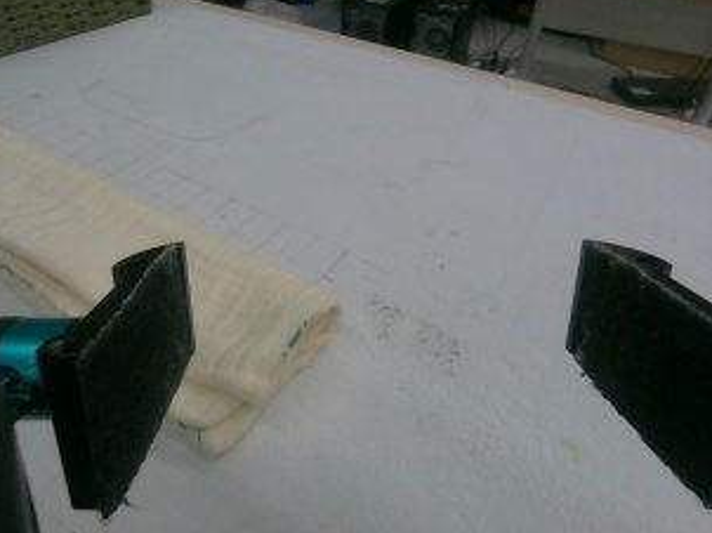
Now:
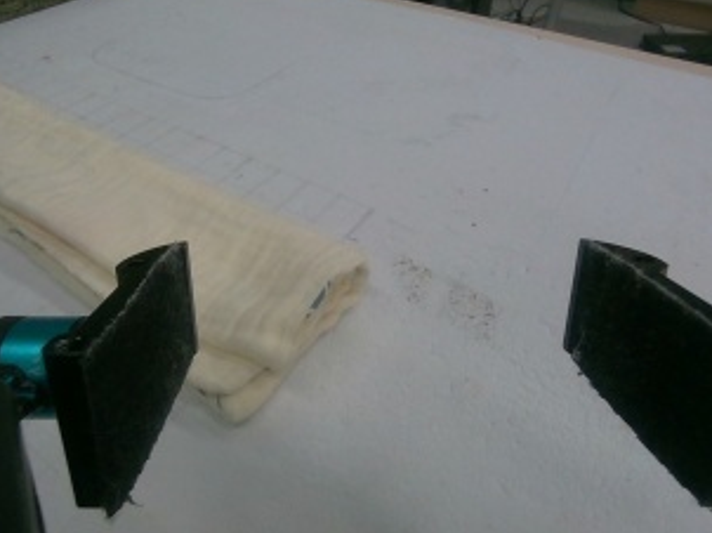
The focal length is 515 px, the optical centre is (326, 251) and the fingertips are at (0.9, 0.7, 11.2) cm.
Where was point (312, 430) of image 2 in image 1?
[286, 462]
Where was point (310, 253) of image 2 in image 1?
[288, 293]
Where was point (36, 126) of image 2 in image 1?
[27, 164]
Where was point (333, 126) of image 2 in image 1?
[312, 169]
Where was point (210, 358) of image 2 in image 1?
[191, 393]
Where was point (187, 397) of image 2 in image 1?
[168, 429]
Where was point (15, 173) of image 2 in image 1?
[7, 211]
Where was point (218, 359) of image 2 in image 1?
[198, 394]
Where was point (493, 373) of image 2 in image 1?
[457, 408]
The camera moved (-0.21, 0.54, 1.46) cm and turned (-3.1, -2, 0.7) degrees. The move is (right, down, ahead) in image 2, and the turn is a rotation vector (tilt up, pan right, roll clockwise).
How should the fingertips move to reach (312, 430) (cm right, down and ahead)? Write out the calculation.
Same point in image 1: (286, 462)
Lens distortion: small
Without the rotation = (286, 462) rotated by (3.1, 2, -0.7) degrees = (307, 430)
Shift in x = 307 − 312 = -5 px, too small to triangulate
Depth by eye ≈ 17.0 cm
Right of the camera = (x − centre x) × depth ÷ focal length = (312 − 326) × 17.0 ÷ 515 = -0.5 cm
Down from the camera = (y − centre y) × depth ÷ focal length = (430 − 251) × 17.0 ÷ 515 = 5.9 cm
From the fingertips = (right, down, depth) − fingertips = (-0.5, 5.9, 17.0) − (0.9, 0.7, 11.2) = (-1.4, 5.2, 5.8) cm
If I closed now, would that point be between the fingertips? no
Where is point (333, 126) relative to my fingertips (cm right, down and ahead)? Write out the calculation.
Same point in image 1: (312, 169)
Lens distortion: small
Without the rotation = (312, 169) rotated by (3.1, 2, -0.7) degrees = (329, 140)
Shift in y = 140 − 126 = 14 px
Pixels from centre = 140 − 251 = -111 px
Depth = (focal length × move down − pixels from centre × move ahead) ÷ shift = (515 × 0.54 − (-111) × 1.46) ÷ 14 = (278.1 − (-162.06)) ÷ 14 = 440.16 ÷ 14 = 31.4 cm
Right of the camera = (x − centre x) × depth ÷ focal length = (333 − 326) × 31.4 ÷ 515 = 0.4 cm
Down from the camera = (y − centre y) × depth ÷ focal length = (126 − 251) × 31.4 ÷ 515 = -7.6 cm
From the fingertips = (right, down, depth) − fingertips = (0.4, -7.6, 31.4) − (0.9, 0.7, 11.2) = (-0.5, -8.3, 20.2) cm
If I closed now, would that point be between the fingertips? no
